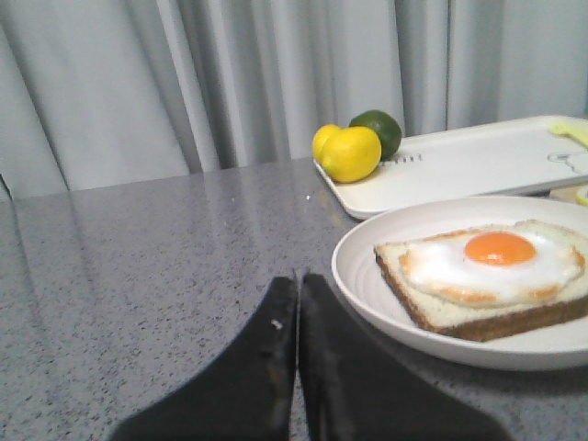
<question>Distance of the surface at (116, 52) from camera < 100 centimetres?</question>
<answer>yes</answer>
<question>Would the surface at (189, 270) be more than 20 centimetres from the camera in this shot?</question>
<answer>yes</answer>
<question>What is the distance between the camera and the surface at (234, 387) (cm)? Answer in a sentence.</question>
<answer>The distance between the lens and the surface at (234, 387) is 6.4 centimetres.</answer>
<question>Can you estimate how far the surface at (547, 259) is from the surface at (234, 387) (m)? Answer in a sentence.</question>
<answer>The distance separating the surface at (234, 387) and the surface at (547, 259) is roughly 0.271 metres.</answer>
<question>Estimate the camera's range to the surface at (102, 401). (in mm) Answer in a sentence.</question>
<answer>Relative to the camera, the surface at (102, 401) sits at a depth of 248 millimetres.</answer>
